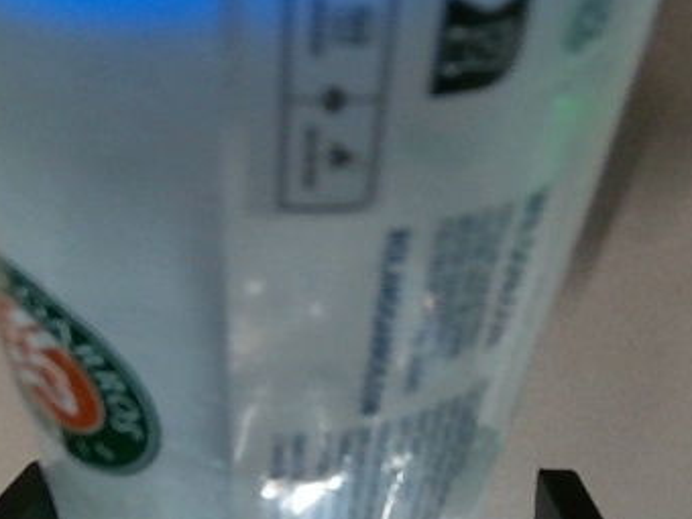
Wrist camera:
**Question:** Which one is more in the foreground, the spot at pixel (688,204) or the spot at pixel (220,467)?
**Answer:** The spot at pixel (220,467).

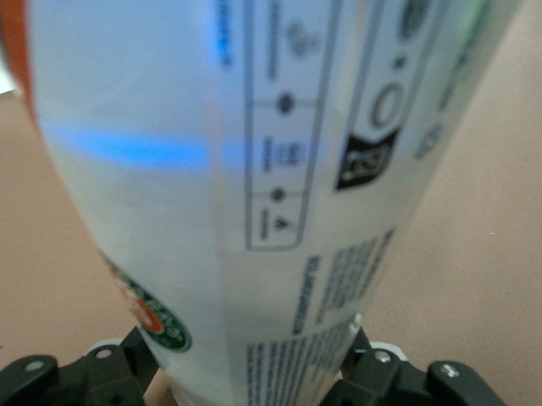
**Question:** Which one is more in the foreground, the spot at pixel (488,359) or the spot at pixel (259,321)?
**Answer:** The spot at pixel (259,321).

